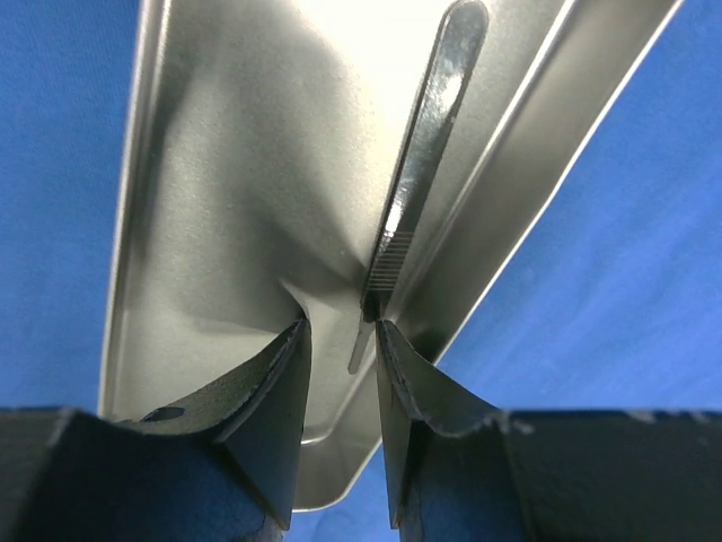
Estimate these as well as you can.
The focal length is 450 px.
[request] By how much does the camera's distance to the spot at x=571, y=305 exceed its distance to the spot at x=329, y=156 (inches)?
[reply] 2 in.
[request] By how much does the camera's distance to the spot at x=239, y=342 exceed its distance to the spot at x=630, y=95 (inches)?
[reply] 1 in.
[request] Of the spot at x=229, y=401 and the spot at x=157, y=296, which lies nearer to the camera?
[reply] The spot at x=229, y=401.
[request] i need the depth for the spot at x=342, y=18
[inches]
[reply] 4 in.
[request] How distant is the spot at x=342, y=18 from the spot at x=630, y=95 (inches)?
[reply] 3 in.
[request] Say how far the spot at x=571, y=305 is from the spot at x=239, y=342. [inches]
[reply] 5 in.
